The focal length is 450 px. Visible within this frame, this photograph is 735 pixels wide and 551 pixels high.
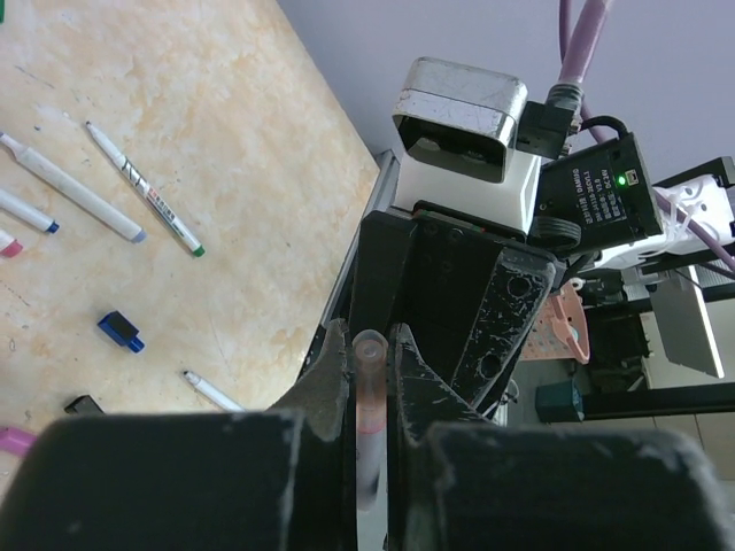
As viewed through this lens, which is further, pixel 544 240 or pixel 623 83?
pixel 623 83

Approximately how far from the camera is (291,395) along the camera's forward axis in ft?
0.288

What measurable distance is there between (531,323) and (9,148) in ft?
1.091

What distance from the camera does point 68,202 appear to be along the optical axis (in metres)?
0.313

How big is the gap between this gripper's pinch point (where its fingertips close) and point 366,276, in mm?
44

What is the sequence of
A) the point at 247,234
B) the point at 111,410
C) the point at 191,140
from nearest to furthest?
1. the point at 111,410
2. the point at 191,140
3. the point at 247,234

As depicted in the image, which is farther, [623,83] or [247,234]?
[623,83]

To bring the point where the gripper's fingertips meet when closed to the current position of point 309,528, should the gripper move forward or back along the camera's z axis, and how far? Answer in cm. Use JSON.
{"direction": "back", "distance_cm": 10.7}

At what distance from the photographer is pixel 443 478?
0.103ft

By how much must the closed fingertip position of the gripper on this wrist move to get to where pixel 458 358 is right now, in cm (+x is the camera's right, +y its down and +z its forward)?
(3.3, 1.4, 2.9)

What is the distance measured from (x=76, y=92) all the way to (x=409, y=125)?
308 millimetres

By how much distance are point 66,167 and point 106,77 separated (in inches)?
3.63

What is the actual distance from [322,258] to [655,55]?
1.681ft

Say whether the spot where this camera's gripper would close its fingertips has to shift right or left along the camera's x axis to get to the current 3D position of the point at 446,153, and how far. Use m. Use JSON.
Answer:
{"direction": "right", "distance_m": 0.026}

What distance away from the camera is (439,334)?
0.186 metres

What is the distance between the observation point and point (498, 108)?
143mm

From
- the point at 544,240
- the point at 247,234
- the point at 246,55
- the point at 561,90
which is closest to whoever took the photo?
the point at 561,90

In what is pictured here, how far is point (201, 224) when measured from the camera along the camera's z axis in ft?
1.338

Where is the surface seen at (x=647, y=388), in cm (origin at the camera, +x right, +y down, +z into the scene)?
(246.6, 101.2, 400.3)

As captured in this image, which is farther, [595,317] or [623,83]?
[595,317]

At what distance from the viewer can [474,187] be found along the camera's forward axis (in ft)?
0.596

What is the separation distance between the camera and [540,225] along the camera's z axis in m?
0.229

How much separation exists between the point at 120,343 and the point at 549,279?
0.292 m

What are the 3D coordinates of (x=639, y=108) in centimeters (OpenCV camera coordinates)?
(38.1, -24.1, 63.7)

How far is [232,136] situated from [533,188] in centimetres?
37.3

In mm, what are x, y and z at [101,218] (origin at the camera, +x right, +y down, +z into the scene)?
(-199, -42, 326)

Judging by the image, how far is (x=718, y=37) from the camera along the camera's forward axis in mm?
557
